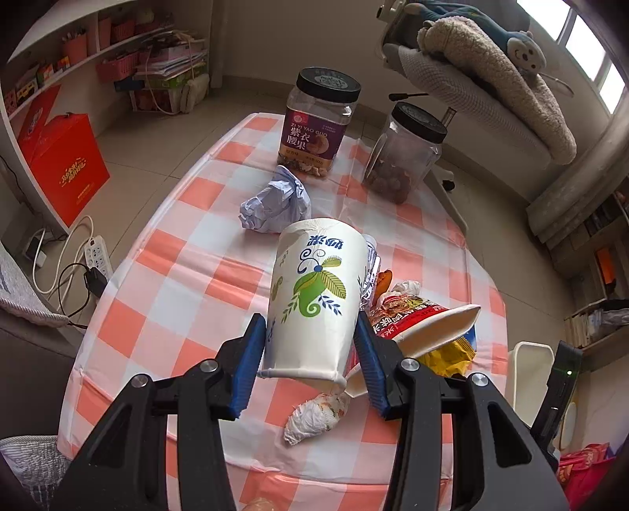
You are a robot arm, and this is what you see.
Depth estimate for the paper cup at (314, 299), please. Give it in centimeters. 10.1 cm
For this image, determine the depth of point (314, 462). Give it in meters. 0.190 m
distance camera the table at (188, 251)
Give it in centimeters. 28.1 cm
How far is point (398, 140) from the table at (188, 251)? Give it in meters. 0.329 m
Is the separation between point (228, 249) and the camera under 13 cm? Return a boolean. false
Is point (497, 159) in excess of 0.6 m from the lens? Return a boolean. true
